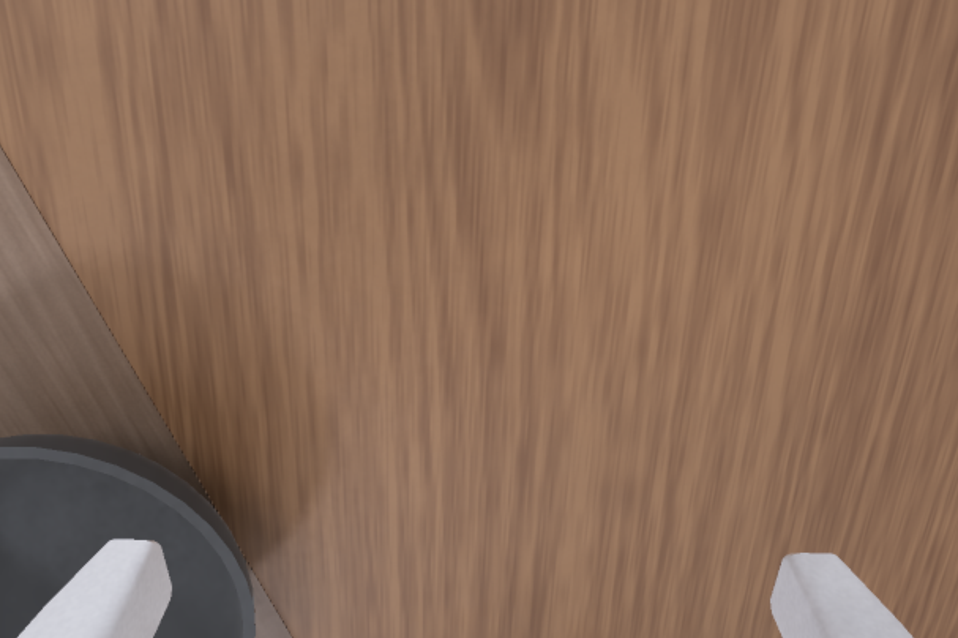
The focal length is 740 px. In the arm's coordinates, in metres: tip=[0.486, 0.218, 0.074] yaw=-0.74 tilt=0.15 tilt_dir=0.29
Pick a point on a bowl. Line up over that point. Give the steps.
Bowl: pixel (16, 545)
Spot straight below the gripper: (445, 325)
Offset right in the image ≈ -0.118 m
Offset up in the image ≈ -0.060 m
Image right, in the arm's axes = (cos(yaw), sin(yaw)) = (cos(-0.74), sin(-0.74)) = (0.738, -0.674)
Image up, in the arm's axes = (-sin(yaw), cos(yaw)) = (0.674, 0.738)
Move = offset right * image right + offset up * image up = -0.118 * (0.738, -0.674) + (-0.060) * (0.674, 0.738) = (-0.128, 0.035) m
New position = tip + move = (0.486, 0.218) + (-0.128, 0.035) = (0.358, 0.253) m
Length of the move = sqrt((-0.128)^2 + 0.035^2) = 0.133 m
Lined up already (within 0.02 m)? 0.133 >= 0.02, so no
